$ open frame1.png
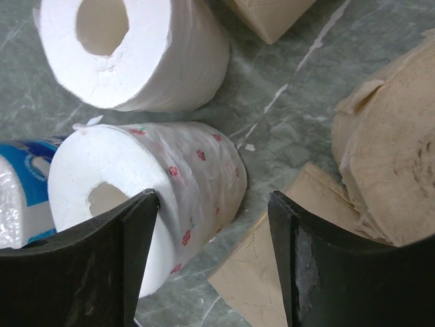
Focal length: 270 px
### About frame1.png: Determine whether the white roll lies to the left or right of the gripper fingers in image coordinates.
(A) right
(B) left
B

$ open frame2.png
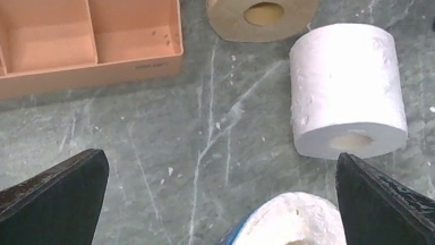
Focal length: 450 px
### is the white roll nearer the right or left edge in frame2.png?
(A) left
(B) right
B

